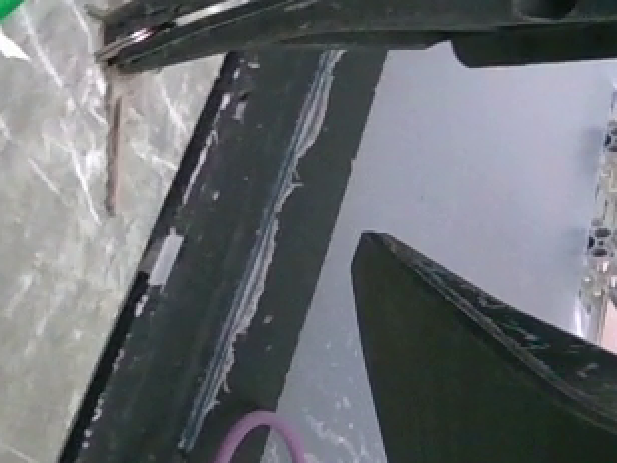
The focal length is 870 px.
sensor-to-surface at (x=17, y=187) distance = 349mm
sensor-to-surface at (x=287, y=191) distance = 493mm
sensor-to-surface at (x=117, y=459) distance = 396mm
